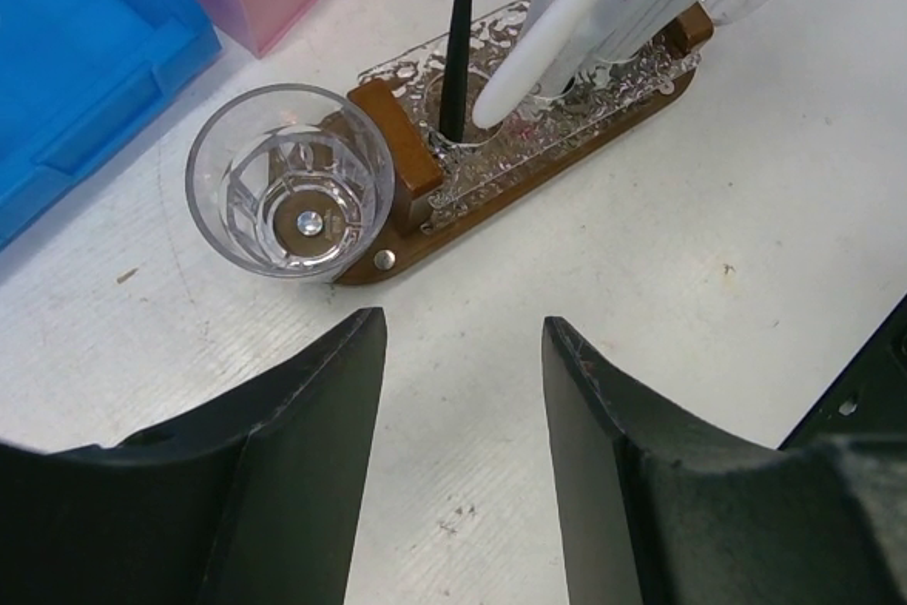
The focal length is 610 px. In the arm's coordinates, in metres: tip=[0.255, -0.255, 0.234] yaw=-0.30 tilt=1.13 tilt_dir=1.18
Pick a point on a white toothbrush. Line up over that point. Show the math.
White toothbrush: at (548, 37)
Going straight down, the gripper lands at: (399, 369)
Offset right in the image ≈ 0.035 m
Offset up in the image ≈ 0.108 m
Image right, in the arm's axes = (cos(yaw), sin(yaw)) = (cos(-0.30), sin(-0.30)) = (0.955, -0.296)
Image up, in the arm's axes = (-sin(yaw), cos(yaw)) = (0.296, 0.955)
Move = offset right × image right + offset up × image up = 0.035 × (0.955, -0.296) + 0.108 × (0.296, 0.955) = (0.065, 0.093) m
New position = tip + move = (0.255, -0.255) + (0.065, 0.093) = (0.320, -0.162) m
Length of the move = √(0.065² + 0.093²) = 0.113 m
Already lined up (within 0.02 m)? 0.113 ≥ 0.02, so no
